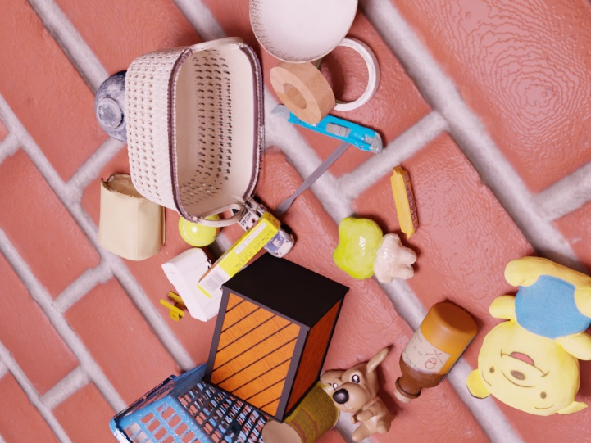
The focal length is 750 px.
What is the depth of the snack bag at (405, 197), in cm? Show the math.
Edges: (397, 165), (411, 236)
Physical size ~ 9.6 cm
Size in the image = sqrt((411 - 397)**2 + (236 - 165)**2) = 72 px
Depth = focal length * physical size / size in the image = 750 * 9.6 / 72 = 100.0 cm
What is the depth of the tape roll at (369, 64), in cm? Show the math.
Edges: (352, 37), (346, 111)
Physical size ~ 9.8 cm
Size in the image = sqrt((352 - 346)**2 + (111 - 37)**2) = 74 px
Depth = focal length * physical size / size in the image = 750 * 9.8 / 74 = 99.3 cm
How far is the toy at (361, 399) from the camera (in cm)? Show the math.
Edges: (356, 364), (384, 433)
Physical size ~ 11.0 cm
Size in the image = sqrt((384 - 356)**2 + (433 - 364)**2) = 74 px
Depth = focal length * physical size / size in the image = 750 * 11.0 / 74 = 111.5 cm
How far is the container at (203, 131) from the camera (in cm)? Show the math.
Edges: (212, 40), (212, 225)
Physical size ~ 25.8 cm
Size in the image = 225 - 40 = 185 px
Depth = focal length * physical size / size in the image = 750 * 25.8 / 185 = 104.6 cm
